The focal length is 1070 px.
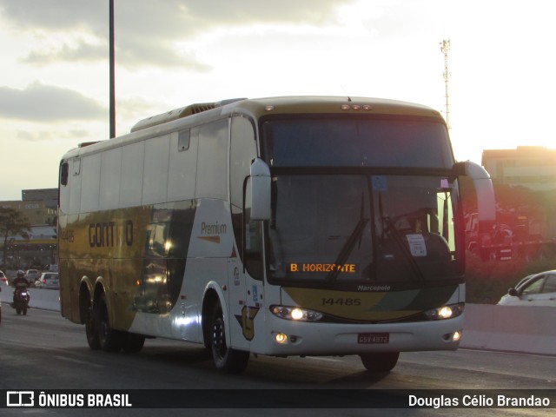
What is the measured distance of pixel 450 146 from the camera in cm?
1355

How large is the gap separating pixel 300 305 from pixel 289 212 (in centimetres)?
110

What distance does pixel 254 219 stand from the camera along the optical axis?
12148 mm

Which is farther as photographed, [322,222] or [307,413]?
[322,222]

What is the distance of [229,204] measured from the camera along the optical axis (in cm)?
1395

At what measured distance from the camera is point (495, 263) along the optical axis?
55156 mm

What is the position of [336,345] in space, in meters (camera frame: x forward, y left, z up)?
(12.45, -0.68, -1.59)

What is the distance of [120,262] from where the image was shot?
18656 mm

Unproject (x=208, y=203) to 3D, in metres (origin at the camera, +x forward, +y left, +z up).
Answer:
(14.83, 0.97, 0.07)

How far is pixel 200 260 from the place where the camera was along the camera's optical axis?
1509cm

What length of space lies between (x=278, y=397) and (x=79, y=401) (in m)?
2.15

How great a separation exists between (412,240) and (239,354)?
114 inches

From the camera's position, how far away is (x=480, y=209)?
12609 mm

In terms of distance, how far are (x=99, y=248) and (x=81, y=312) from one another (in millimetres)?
1729

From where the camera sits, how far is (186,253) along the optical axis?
15.6 metres

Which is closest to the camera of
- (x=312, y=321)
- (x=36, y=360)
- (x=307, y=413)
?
(x=307, y=413)

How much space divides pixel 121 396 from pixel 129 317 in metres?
6.41

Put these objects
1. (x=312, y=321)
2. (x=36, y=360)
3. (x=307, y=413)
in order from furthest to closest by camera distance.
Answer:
(x=36, y=360) → (x=312, y=321) → (x=307, y=413)

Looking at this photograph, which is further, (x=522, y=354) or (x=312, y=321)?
(x=522, y=354)

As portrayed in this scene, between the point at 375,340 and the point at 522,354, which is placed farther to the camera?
the point at 522,354

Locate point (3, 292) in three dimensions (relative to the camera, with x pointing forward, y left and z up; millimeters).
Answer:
(56906, 14579, -4445)

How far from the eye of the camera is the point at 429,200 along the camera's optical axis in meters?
13.1

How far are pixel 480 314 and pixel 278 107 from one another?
9244 millimetres
